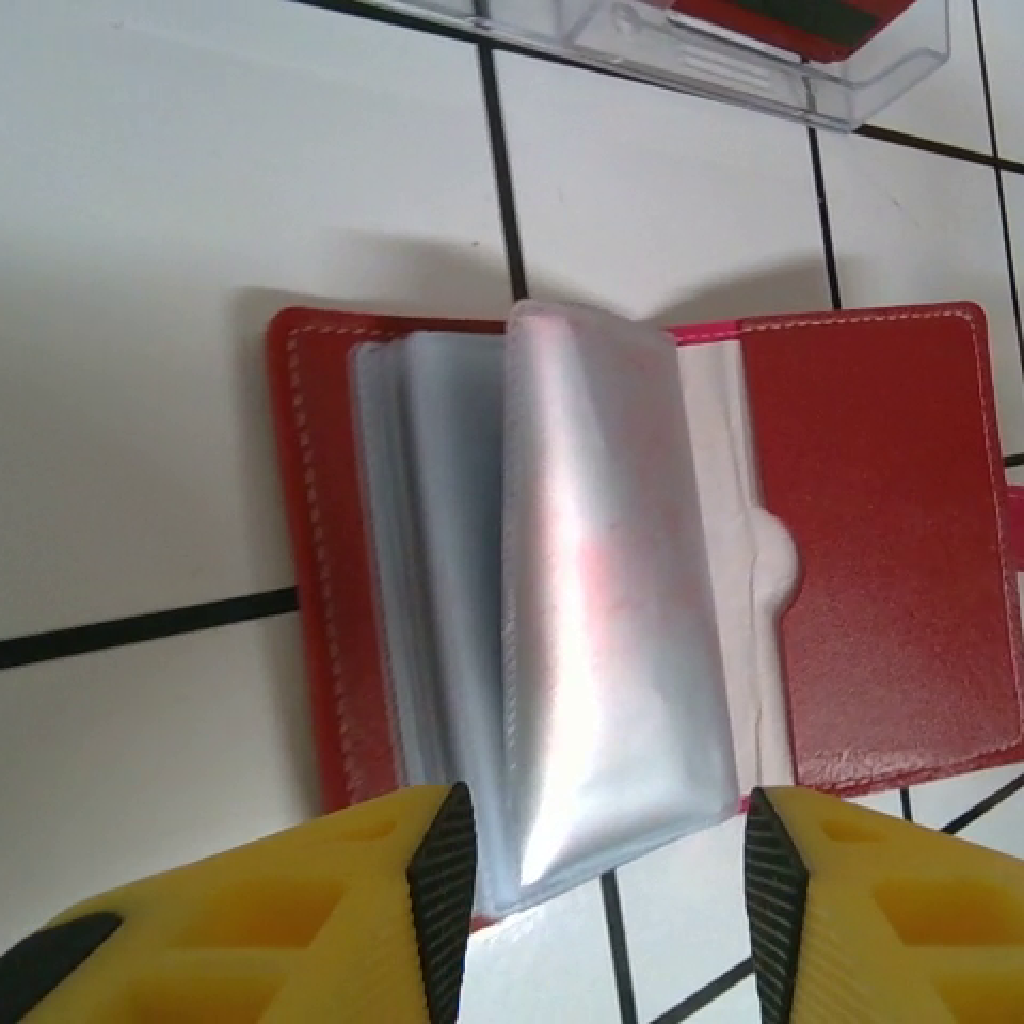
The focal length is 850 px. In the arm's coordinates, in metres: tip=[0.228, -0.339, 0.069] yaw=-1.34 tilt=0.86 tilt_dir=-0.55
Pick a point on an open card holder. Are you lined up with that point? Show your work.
Open card holder: pixel (656, 609)
Spot straight below the gripper: (397, 757)
Error right in the picture ≈ 0.043 m
Error up in the picture ≈ 0.024 m
Picture right, in the arm's axes = (cos(yaw), sin(yaw)) = (cos(-1.34), sin(-1.34)) = (0.229, -0.973)
Picture up, in the arm's axes = (-sin(yaw), cos(yaw)) = (0.973, 0.229)
Move = error right × picture right + error up × picture up = 0.043 × (0.229, -0.973) + 0.024 × (0.973, 0.229) = (0.033, -0.036) m
Goal = tip + move = (0.228, -0.339) + (0.033, -0.036) = (0.261, -0.375) m
Length of the move = √(0.033² + (-0.036)²) = 0.049 m
Lined up (within 0.02 m)? 0.049 ≥ 0.02, so no
